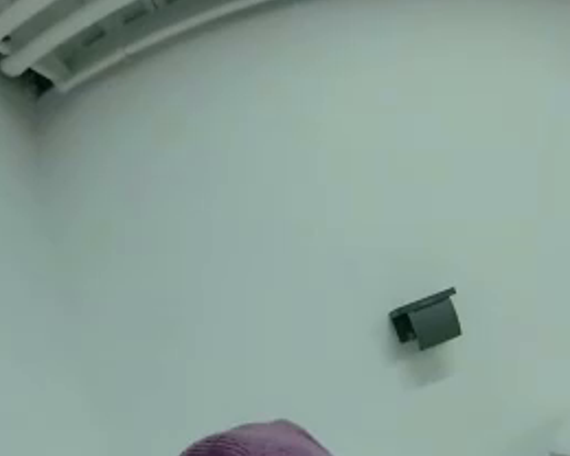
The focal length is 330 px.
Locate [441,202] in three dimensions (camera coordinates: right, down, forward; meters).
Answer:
(0.516, -0.100, 1.084)

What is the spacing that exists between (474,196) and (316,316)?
67.8 cm

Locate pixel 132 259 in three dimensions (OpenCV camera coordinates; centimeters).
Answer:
(-53.7, 9.4, 110.8)

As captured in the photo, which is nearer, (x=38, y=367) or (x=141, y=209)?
(x=38, y=367)

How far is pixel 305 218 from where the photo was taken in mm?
1102

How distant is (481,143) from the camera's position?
116.0 cm

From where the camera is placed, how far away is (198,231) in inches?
44.14

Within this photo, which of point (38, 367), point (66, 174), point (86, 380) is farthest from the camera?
point (66, 174)

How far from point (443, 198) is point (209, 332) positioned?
0.887 metres

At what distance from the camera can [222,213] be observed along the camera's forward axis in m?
1.137

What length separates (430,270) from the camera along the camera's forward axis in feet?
3.289

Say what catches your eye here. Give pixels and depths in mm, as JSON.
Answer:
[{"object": "wall holder", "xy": [426, 316], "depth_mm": 855}]

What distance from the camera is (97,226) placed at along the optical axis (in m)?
1.175

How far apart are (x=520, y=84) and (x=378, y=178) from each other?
0.816 metres

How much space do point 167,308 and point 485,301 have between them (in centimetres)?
102.8

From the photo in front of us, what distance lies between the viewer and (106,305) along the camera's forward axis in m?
1.055

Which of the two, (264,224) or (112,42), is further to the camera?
(112,42)

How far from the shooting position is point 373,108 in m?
1.244
